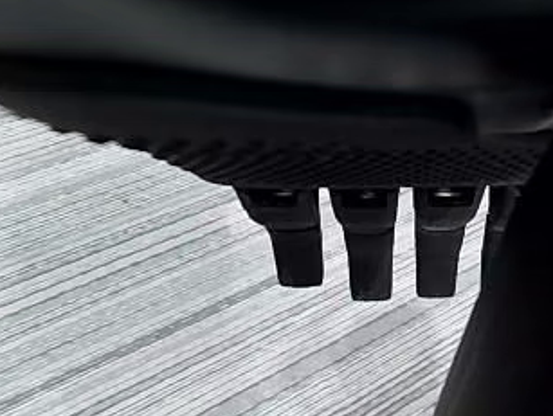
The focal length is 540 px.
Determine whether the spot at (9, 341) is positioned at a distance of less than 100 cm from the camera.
yes

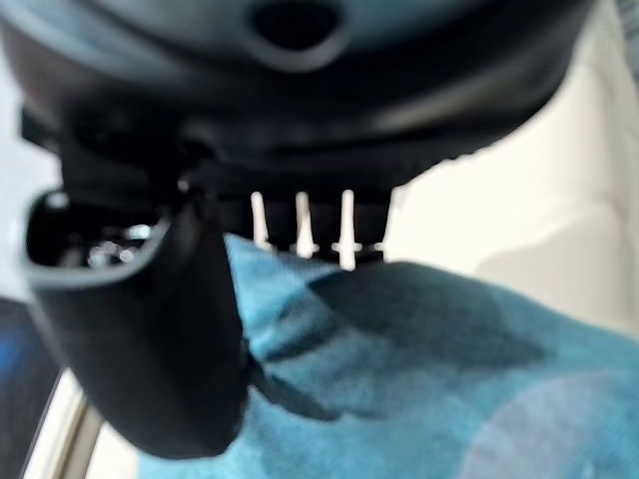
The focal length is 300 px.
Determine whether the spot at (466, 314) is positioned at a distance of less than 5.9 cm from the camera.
no

